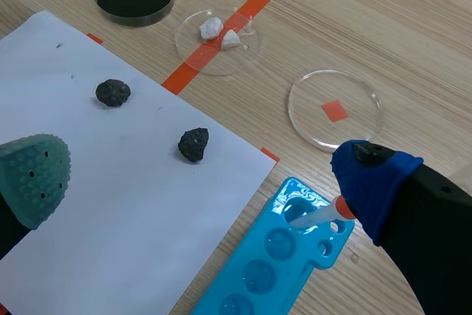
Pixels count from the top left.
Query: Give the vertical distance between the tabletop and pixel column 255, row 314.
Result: Roughly 0.7 inches.
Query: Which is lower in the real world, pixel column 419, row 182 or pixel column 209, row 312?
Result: Pixel column 209, row 312.
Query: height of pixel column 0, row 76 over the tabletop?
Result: Roughly 0.0 inches.
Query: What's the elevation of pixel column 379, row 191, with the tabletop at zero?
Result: Roughly 7.3 inches.
